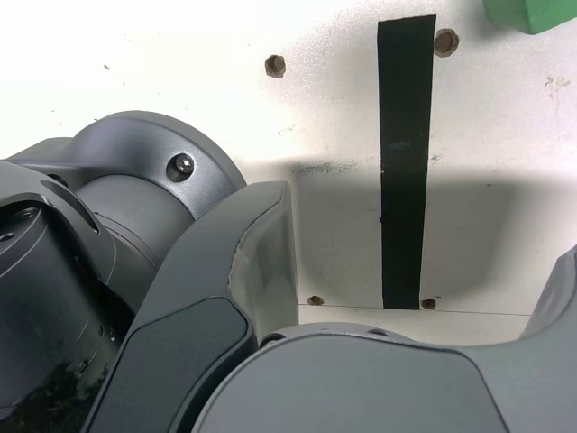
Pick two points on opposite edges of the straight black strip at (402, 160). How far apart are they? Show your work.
Real size: about 1.9 cm
Endpoints: (381, 160), (426, 162)
Size in the image = sqrt((426 - 381)^2 + (162 - 160)^2) = 45 px
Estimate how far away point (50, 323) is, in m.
0.10
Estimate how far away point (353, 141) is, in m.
0.15
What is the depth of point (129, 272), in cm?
12.4
